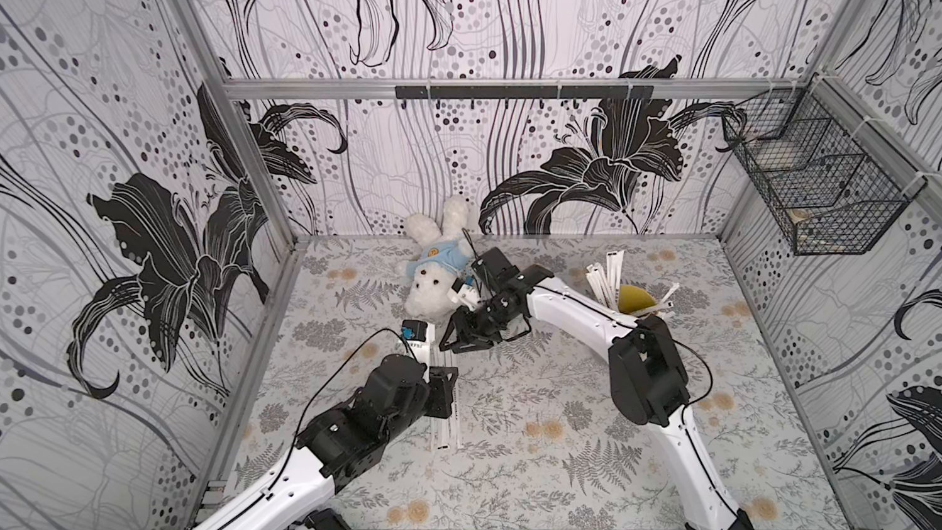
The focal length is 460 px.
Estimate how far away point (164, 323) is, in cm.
80.3
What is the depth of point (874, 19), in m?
0.809
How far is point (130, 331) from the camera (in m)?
0.725
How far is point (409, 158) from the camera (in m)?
1.099
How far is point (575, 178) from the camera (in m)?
1.142
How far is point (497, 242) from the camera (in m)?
1.239
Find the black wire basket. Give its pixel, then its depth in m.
(823, 172), 0.910 m
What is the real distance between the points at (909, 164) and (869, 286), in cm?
22.7
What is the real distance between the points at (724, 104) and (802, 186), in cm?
23.4
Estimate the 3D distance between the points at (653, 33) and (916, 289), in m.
0.626
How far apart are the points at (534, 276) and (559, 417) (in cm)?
32.7
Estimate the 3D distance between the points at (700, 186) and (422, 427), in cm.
89.3
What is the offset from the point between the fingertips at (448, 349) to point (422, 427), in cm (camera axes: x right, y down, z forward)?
-4.8, 15.2, -2.4
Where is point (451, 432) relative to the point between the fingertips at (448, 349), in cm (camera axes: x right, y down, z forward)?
1.0, 15.6, -3.6
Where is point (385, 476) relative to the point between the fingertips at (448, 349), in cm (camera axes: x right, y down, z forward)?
-11.0, 22.5, -7.7
